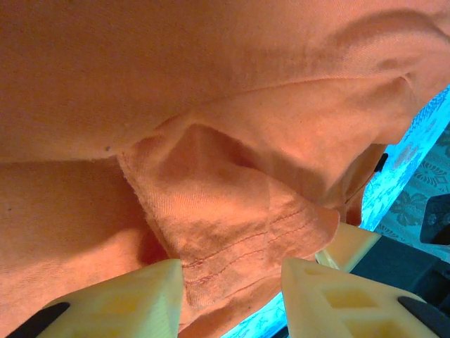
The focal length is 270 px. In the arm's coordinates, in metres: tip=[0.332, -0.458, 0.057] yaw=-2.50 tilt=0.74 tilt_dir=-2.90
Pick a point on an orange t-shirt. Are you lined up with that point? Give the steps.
Orange t-shirt: at (239, 225)
Spot straight below the gripper: (205, 240)
Error right in the image ≈ 0.016 m
Error up in the image ≈ -0.003 m
Image right, in the arm's axes = (cos(yaw), sin(yaw)) = (cos(-2.50), sin(-2.50)) = (-0.801, -0.598)
Image up, in the arm's axes = (-sin(yaw), cos(yaw)) = (0.598, -0.801)
Move = error right × image right + error up × image up = 0.016 × (-0.801, -0.598) + (-0.003) × (0.598, -0.801) = (-0.015, -0.007) m
Target = tip + move = (0.332, -0.458) + (-0.015, -0.007) = (0.317, -0.465) m
Length of the move = √((-0.015)² + (-0.007)²) = 0.017 m
Lined up (within 0.02 m)? 0.017 < 0.02, so yes
